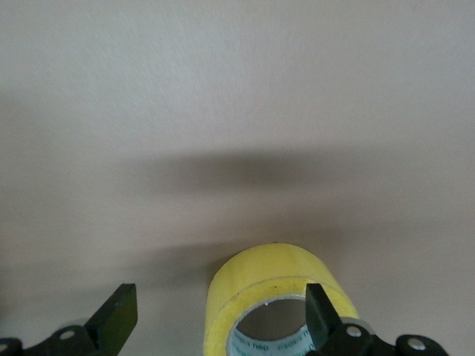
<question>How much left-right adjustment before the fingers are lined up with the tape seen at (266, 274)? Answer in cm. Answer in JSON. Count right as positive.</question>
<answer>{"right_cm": 2.7}</answer>
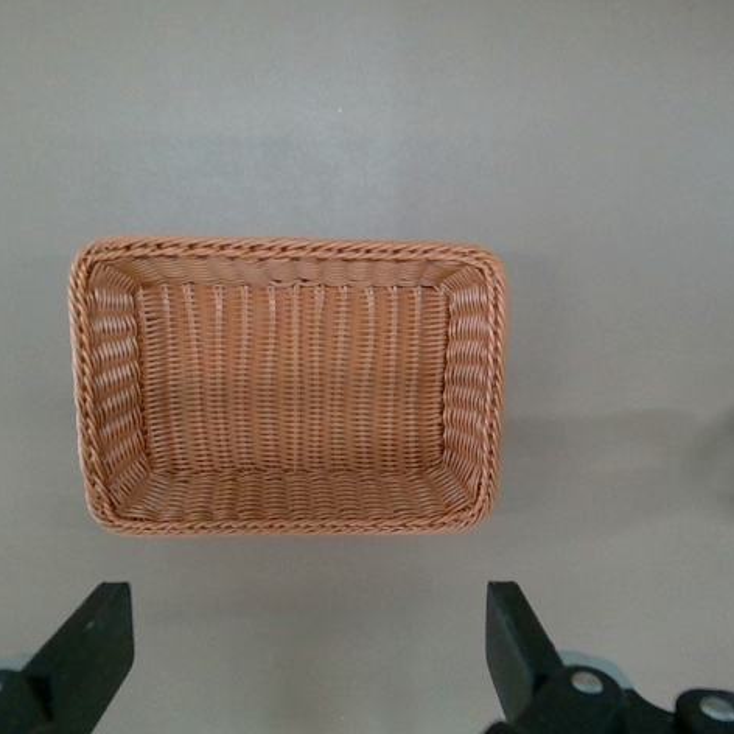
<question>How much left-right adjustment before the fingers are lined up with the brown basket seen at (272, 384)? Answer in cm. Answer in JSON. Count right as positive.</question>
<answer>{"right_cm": -5.8}</answer>
